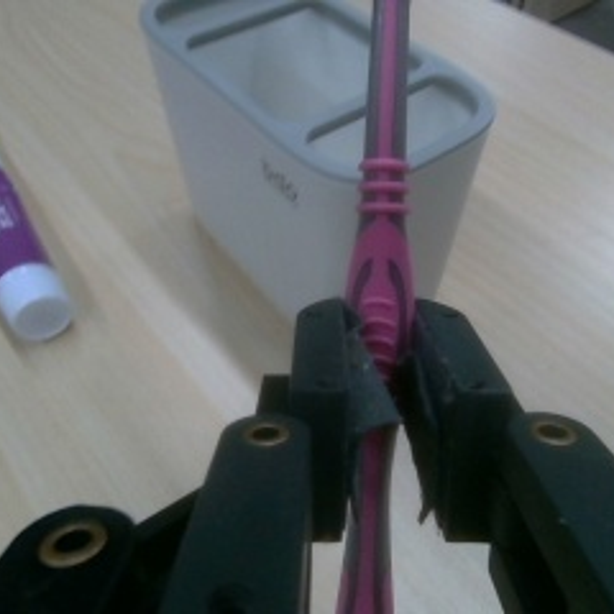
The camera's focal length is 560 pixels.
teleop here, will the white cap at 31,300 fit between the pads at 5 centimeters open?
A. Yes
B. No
A
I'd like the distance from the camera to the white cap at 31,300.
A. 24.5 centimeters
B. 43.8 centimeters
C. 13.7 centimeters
A
